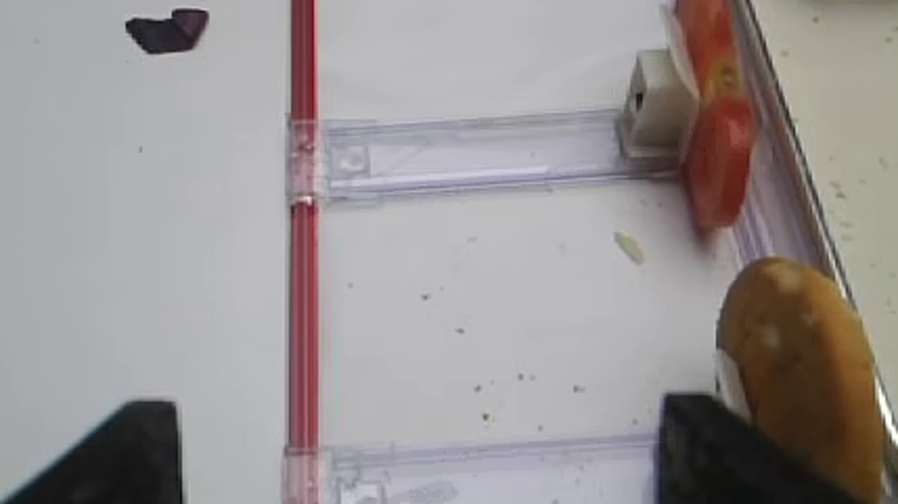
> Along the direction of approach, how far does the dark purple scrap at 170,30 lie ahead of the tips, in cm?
35.2 centimetres
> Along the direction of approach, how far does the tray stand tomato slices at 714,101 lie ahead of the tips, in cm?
24.1 centimetres
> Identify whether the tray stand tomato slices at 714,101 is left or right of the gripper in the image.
right
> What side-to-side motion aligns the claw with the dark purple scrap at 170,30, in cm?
left: 10.4 centimetres
